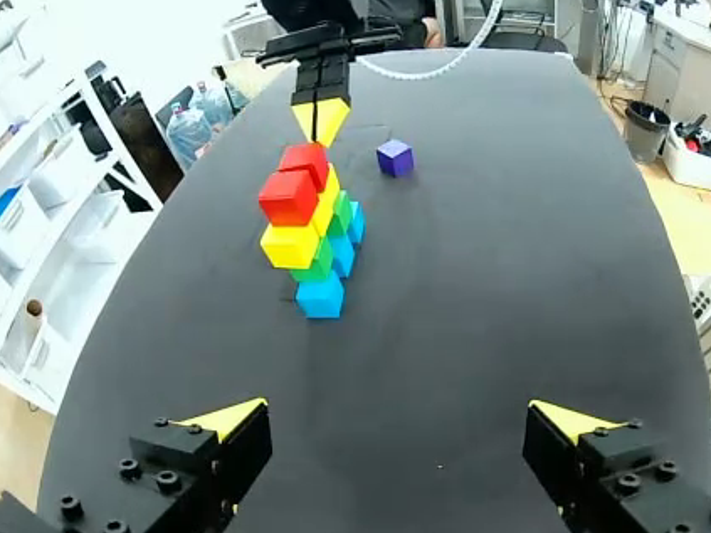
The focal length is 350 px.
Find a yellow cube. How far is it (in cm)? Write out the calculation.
Location: (291, 248)
Opposite edges: (261, 246), (318, 246)
Size in pixels = 318 − 261 = 57 px
Actual size ≈ 4.3 cm
Depth = focal length × actual size ÷ size in pixels = 350 × 4.3 ÷ 57 = 26.4 cm
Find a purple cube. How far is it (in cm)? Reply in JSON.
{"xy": [397, 155], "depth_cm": 38.7}
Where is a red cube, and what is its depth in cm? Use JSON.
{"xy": [288, 194], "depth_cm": 22.7}
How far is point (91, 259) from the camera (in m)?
1.280
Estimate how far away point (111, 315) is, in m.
0.346
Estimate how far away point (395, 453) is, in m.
0.229
